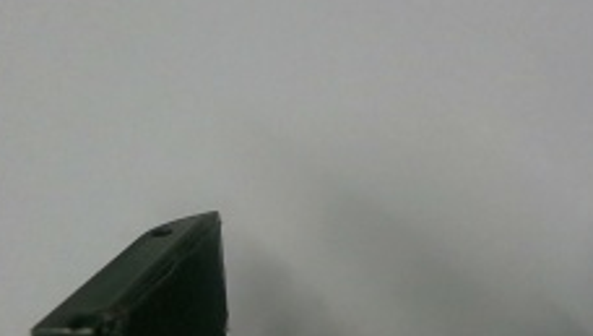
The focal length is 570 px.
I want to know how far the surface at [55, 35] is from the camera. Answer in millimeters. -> I'd estimate 186 mm.
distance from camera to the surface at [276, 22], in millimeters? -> I'd estimate 185 mm.
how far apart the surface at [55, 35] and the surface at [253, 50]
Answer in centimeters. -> About 5.9 cm, straight-line.
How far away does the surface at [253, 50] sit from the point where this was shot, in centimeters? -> Somewhere near 17.7 cm.
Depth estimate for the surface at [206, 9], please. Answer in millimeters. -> I'd estimate 190 mm.
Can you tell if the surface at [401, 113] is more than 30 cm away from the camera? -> No.
